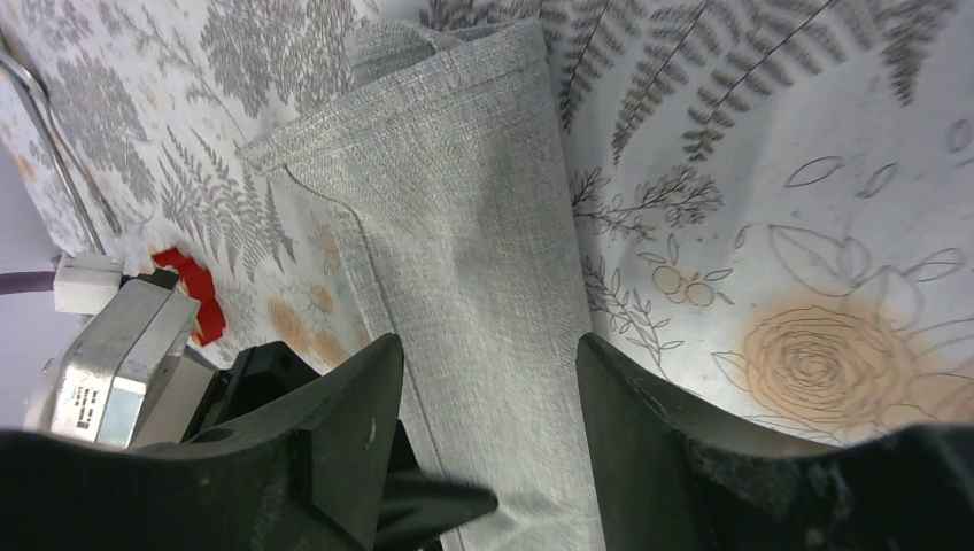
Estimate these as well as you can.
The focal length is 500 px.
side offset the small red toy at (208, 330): left 8 in
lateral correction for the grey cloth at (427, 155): left
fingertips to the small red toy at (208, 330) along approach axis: 5 in
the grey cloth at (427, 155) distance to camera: 6 in
